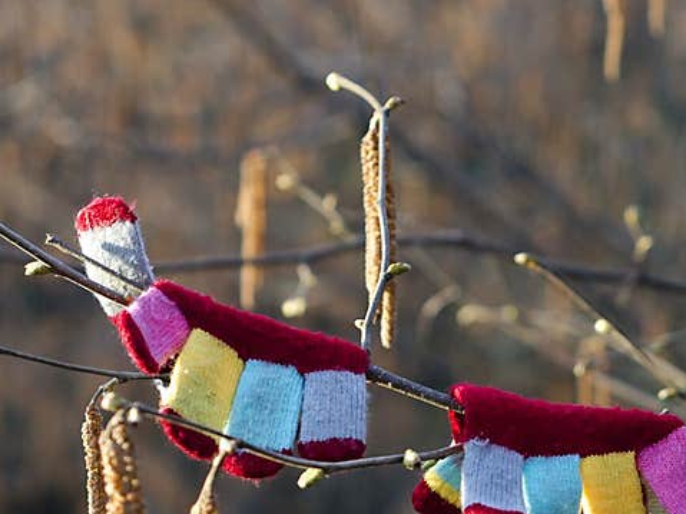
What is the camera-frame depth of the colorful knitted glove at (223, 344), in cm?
135.7
